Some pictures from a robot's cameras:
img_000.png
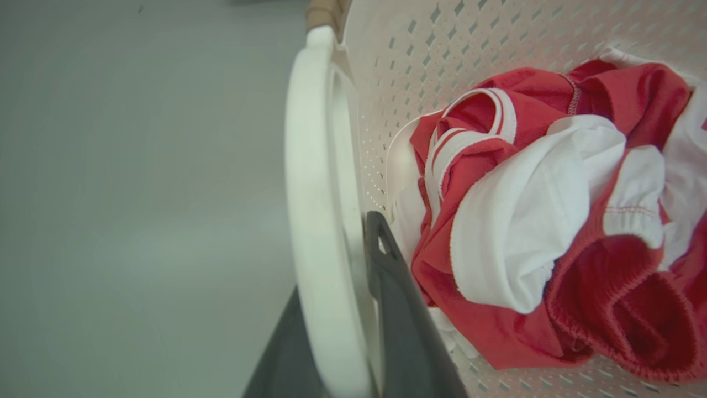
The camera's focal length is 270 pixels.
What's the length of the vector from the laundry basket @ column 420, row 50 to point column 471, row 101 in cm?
4.3 cm
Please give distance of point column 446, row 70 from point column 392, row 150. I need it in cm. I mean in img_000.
5.8 cm
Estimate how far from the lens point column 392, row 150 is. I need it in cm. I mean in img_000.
18.3 cm
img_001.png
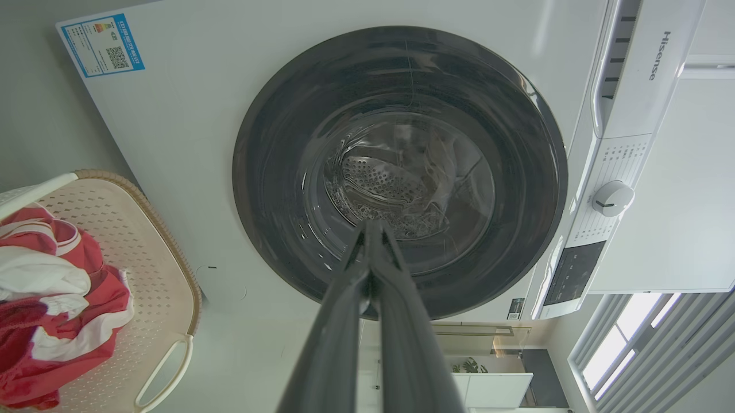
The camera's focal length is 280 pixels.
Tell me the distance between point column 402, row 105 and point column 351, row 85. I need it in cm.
7.1 cm
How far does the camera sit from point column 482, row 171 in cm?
40.3 cm
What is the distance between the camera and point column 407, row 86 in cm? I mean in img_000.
16.1 cm
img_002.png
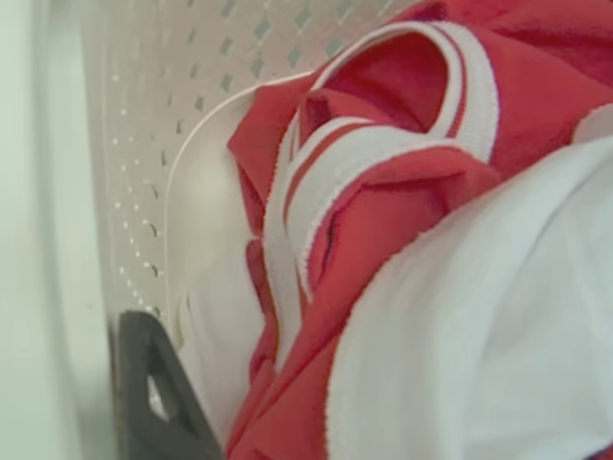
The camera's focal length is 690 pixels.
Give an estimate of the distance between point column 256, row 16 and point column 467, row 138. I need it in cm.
6.1 cm
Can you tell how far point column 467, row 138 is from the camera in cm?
17.5 cm
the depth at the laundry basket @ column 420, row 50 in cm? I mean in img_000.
14.8 cm
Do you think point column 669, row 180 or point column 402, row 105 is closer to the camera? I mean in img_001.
point column 402, row 105
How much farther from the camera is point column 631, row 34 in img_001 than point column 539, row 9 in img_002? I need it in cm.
8.0 cm
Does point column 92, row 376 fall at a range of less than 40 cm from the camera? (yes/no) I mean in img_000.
yes
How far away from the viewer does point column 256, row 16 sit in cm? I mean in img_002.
19.1 cm
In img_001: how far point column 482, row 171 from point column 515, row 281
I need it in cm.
19.5 cm
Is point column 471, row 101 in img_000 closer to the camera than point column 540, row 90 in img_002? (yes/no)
yes
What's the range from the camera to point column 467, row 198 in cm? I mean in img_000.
13.1 cm
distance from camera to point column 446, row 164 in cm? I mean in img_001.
42.5 cm
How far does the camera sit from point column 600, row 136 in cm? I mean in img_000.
13.0 cm
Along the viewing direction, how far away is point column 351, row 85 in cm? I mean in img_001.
34.6 cm
